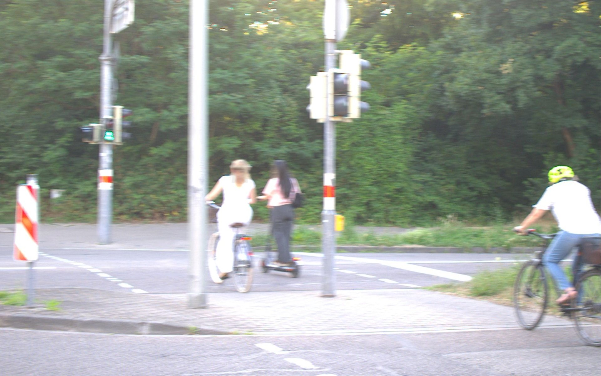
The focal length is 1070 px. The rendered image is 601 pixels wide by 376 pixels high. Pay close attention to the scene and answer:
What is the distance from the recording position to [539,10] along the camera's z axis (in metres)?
29.2

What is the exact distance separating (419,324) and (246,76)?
63.2ft

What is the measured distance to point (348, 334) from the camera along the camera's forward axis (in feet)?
34.4

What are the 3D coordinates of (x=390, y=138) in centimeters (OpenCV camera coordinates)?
(267, -132, 3112)

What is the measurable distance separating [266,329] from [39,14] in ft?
73.0

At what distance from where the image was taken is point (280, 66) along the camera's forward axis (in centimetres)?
2971

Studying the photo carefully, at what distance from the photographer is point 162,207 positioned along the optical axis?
31227mm

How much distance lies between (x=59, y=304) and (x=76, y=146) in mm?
26409

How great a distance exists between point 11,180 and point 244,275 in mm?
20540

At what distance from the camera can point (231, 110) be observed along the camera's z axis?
30526mm

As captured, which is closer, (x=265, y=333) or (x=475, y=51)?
(x=265, y=333)

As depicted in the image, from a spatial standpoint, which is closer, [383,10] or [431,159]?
[431,159]

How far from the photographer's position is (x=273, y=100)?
3193 cm

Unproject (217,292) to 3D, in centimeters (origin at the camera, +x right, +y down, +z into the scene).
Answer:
(-107, 141, 1416)

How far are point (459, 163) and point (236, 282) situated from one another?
20.6 metres

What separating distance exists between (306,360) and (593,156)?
972 inches

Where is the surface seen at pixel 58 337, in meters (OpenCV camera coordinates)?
(-2.22, 1.41, 9.95)

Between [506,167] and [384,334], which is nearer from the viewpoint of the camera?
[384,334]

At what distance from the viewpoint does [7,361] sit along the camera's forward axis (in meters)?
8.64

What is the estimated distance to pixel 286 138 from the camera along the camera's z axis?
31.9 metres

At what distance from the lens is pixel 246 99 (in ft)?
95.5

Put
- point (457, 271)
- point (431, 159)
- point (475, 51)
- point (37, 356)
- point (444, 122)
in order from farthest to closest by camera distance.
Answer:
point (444, 122) > point (431, 159) > point (475, 51) > point (457, 271) > point (37, 356)

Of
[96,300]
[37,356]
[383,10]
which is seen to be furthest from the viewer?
[383,10]
